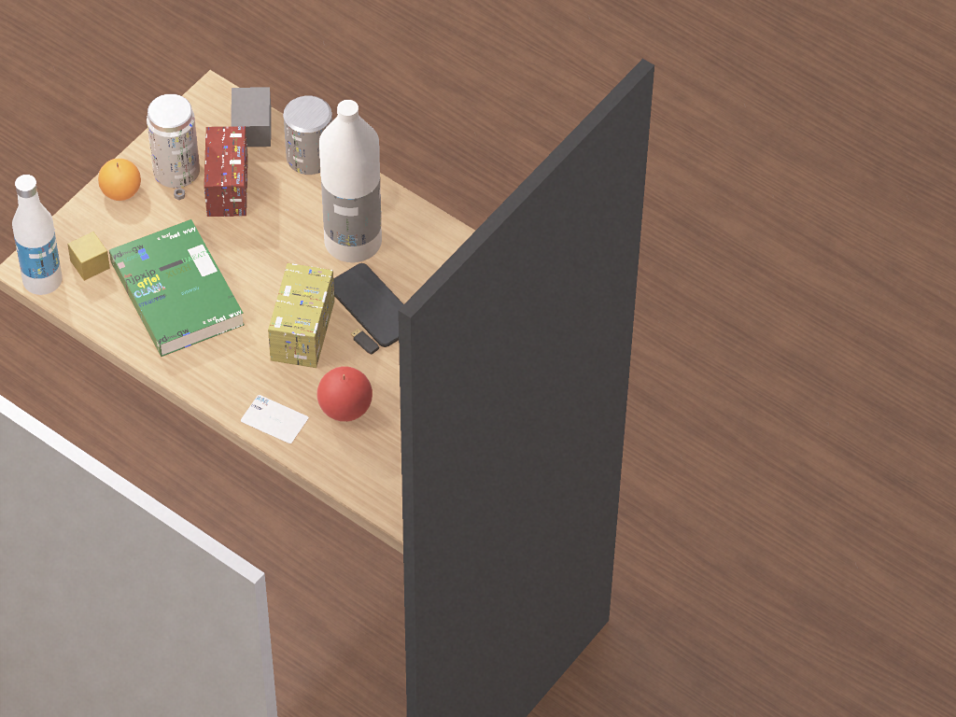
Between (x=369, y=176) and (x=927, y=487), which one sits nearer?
(x=369, y=176)

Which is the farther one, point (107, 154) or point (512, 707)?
point (107, 154)

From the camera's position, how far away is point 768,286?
19.059 feet

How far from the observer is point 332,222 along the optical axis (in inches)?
183.54

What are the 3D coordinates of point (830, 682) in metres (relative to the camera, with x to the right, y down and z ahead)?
(0.602, 0.554, 5.315)

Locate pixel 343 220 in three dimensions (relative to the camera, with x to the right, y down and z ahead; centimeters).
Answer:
(-20.1, -20.6, 464.5)

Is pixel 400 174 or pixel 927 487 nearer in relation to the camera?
pixel 927 487

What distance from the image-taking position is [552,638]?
516.1 cm

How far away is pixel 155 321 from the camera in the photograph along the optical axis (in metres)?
4.620

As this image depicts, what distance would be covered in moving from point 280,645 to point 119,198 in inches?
38.01

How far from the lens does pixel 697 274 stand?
582.4 cm

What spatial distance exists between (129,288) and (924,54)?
2106mm

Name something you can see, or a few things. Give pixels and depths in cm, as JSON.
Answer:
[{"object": "block", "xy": [252, 114], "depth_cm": 483.0}, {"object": "bottle", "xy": [350, 186], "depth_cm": 457.6}]

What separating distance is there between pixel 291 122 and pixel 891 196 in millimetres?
1605

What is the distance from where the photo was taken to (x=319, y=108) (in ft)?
15.616

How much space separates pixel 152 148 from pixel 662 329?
4.371 feet

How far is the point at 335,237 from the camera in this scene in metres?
4.687

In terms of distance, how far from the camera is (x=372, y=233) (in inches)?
184.58
